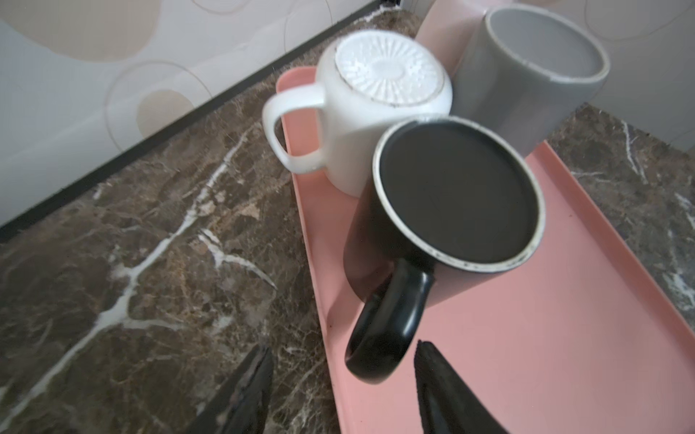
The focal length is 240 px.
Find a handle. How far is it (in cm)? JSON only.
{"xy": [392, 311], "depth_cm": 9.5}
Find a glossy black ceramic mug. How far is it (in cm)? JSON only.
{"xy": [450, 217], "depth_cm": 10.1}
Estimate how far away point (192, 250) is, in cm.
17.9
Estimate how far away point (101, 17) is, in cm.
18.1
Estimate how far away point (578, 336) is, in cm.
18.2
